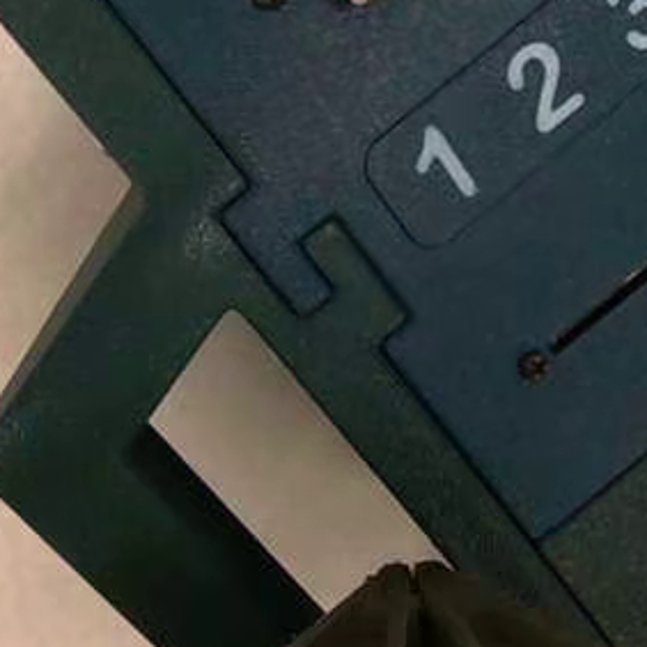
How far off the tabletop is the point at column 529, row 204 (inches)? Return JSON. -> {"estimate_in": 3.5}
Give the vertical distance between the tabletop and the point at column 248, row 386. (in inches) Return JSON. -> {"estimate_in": 0.0}
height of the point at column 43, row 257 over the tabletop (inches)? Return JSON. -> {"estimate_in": 0.0}
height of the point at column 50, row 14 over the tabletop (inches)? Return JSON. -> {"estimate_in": 3.5}
